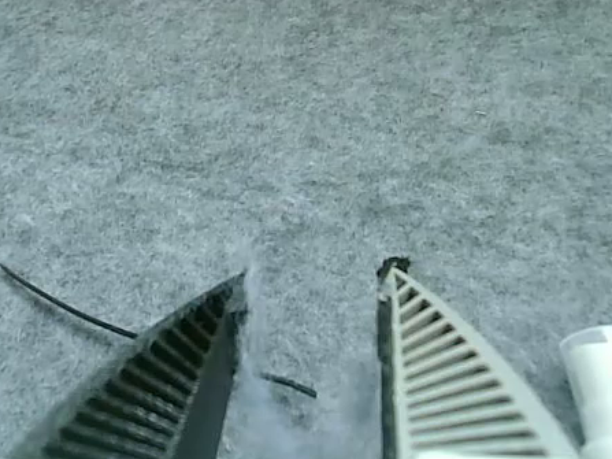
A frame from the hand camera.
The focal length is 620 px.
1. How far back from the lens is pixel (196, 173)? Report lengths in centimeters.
20.4cm
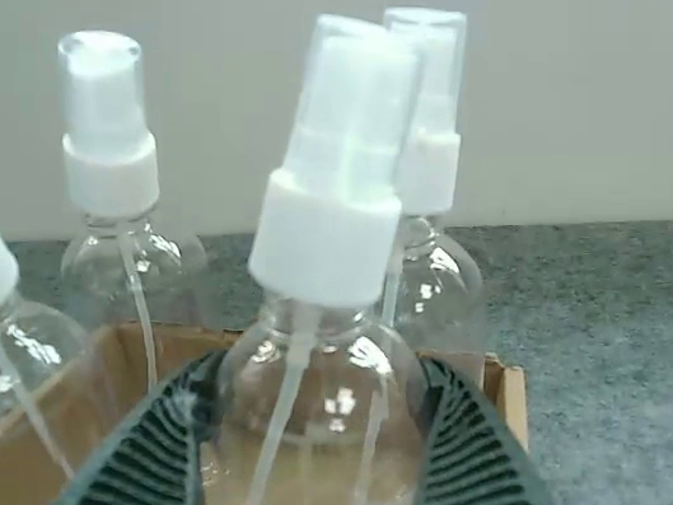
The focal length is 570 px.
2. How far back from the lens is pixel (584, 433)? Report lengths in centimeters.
20.8cm
